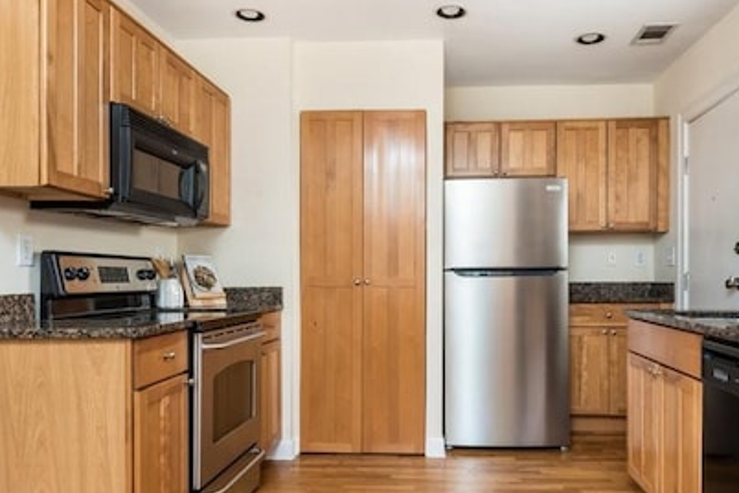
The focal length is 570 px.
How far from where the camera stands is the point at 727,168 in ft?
10.4

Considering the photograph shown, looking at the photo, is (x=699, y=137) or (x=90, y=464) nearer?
(x=90, y=464)

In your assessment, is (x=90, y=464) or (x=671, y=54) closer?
(x=90, y=464)

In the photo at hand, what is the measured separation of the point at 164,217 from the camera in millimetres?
2820

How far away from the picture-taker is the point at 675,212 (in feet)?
12.7

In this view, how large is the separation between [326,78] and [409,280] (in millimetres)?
1384

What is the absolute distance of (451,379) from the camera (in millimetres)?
3572

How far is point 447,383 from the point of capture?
11.7 feet

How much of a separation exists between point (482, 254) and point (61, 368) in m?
2.41

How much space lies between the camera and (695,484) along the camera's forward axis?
193 cm

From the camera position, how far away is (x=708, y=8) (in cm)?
306

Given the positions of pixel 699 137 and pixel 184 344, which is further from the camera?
pixel 699 137

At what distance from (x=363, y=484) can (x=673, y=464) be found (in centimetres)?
156

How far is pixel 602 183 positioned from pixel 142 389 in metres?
3.38

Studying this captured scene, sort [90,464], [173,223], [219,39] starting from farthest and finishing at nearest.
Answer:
[219,39], [173,223], [90,464]

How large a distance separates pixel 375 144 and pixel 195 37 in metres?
1.29

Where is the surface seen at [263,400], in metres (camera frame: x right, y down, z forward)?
(-0.58, 0.85, 3.19)

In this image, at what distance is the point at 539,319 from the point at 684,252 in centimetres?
114

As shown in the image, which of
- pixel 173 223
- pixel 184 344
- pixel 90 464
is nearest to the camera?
pixel 90 464

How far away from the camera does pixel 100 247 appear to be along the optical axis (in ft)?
9.36

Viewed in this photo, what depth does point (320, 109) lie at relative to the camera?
3.71m

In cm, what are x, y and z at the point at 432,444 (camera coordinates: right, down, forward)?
(40, 122, 347)

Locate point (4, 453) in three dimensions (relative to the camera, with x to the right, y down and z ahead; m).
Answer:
(-1.17, 0.67, 1.91)
